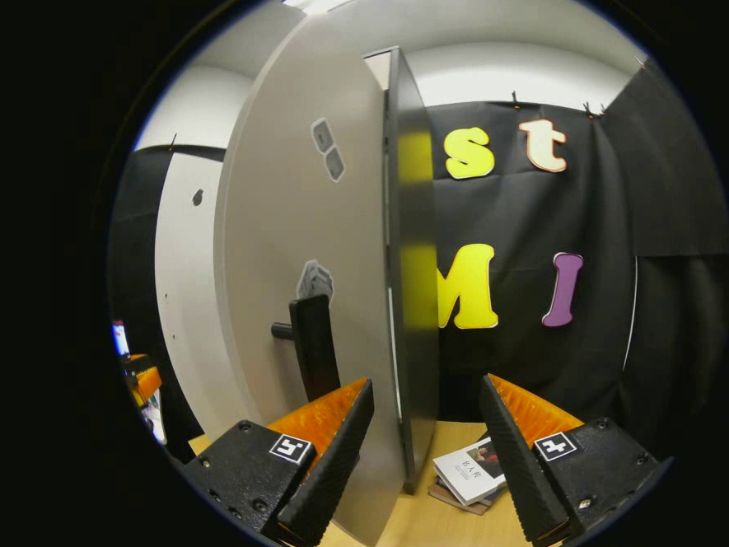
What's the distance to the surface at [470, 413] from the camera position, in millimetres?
792 millimetres.
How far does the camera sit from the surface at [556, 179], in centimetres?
63 centimetres.
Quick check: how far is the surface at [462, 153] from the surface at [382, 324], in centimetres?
83 centimetres.
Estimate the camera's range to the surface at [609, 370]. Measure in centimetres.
52 centimetres.
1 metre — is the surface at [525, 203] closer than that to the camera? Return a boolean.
True
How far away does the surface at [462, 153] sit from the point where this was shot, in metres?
0.79 metres.
